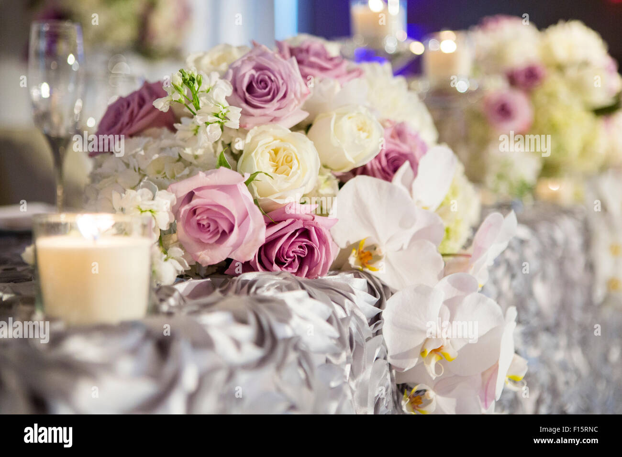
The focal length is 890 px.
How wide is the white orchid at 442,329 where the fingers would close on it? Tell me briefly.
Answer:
0.092m or so.
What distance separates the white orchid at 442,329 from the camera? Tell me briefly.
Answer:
About 0.675m.
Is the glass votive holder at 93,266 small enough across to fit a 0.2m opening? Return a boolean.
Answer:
true
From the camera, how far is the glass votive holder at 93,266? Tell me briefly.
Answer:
The depth is 0.542m.
